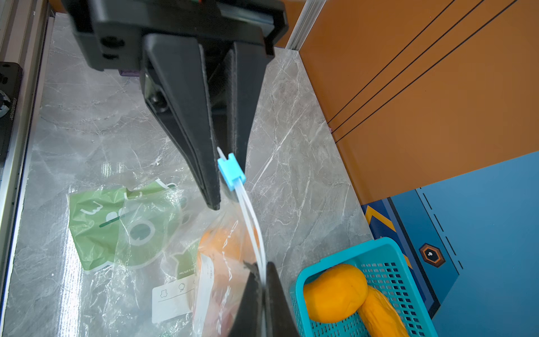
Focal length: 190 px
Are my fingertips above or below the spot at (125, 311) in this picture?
above
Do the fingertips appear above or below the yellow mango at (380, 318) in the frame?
above
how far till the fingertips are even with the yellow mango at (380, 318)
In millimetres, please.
142 mm
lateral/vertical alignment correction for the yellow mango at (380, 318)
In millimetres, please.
right 225 mm and down 324 mm
